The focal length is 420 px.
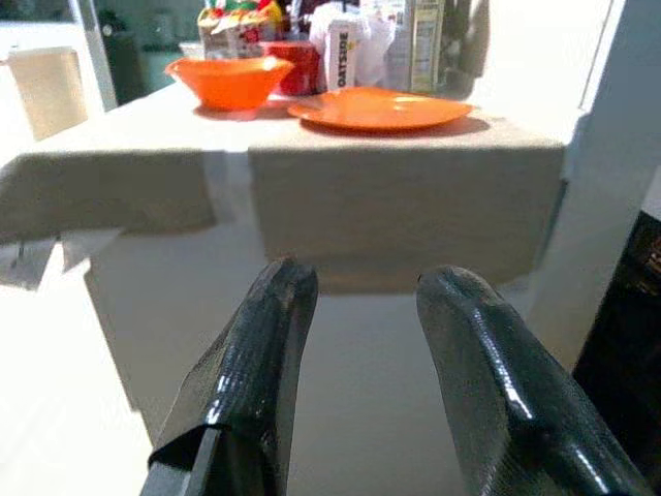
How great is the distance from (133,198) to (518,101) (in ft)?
1.628

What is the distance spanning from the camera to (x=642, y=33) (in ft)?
1.273

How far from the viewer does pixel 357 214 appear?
0.462m

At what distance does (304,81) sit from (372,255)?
0.385 metres

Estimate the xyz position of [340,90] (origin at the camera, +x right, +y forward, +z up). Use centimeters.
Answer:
(0.8, 65.3, 24.3)

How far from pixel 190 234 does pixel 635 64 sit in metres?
0.483

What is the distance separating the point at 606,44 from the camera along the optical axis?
400 mm

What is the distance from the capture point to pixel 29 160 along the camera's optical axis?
40.9 centimetres

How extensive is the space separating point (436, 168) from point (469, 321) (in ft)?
1.268

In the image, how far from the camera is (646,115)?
426 mm

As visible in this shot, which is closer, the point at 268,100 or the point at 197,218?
the point at 197,218

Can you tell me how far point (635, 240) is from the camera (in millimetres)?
520

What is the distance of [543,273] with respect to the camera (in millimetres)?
521

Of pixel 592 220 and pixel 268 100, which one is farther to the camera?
pixel 268 100

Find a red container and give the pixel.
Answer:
(292, 66)

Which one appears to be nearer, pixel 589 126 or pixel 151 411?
pixel 589 126

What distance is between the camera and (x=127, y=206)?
44.5cm

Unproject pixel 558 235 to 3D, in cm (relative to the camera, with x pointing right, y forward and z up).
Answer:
(26.2, 49.3, 1.4)
